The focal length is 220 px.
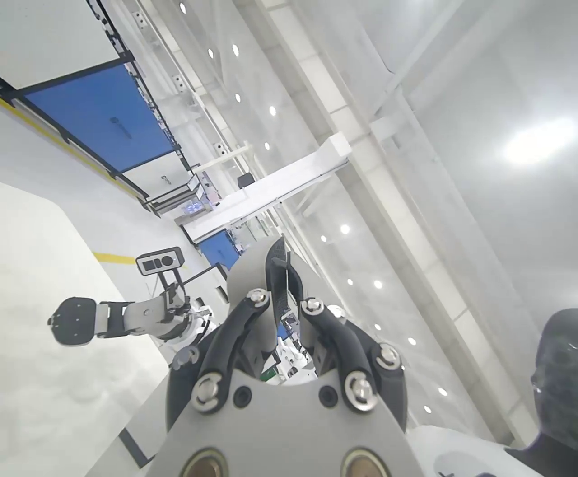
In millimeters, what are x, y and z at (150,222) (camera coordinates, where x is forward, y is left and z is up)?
(3053, 2056, 443)

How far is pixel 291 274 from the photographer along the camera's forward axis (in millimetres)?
114

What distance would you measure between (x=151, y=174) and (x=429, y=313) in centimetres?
505.8

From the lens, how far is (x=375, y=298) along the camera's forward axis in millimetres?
4605

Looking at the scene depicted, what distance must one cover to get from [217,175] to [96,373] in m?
5.093

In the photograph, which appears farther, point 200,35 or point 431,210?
point 200,35

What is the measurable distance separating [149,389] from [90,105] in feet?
8.400

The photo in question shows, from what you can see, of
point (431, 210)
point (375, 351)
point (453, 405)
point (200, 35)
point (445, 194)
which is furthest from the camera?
point (200, 35)

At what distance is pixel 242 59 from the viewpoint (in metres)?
4.048

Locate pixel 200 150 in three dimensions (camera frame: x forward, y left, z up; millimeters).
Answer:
(4539, 1937, 2295)

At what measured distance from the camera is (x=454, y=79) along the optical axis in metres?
1.936

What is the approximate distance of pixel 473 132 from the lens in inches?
79.15

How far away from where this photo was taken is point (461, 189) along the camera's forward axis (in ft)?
7.732

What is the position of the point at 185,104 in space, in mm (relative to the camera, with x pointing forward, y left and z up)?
(4390, 2193, 3230)

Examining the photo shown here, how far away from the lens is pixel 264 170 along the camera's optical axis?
5105 millimetres

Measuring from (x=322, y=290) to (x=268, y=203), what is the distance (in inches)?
135.07

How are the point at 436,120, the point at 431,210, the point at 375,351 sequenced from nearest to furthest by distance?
the point at 375,351
the point at 436,120
the point at 431,210

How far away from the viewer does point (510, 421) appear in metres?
2.890

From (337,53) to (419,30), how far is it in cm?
122.0

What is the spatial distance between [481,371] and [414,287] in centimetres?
143.8

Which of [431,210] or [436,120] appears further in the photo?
[431,210]

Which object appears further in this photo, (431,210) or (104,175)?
(431,210)

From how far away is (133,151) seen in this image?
2.459 meters
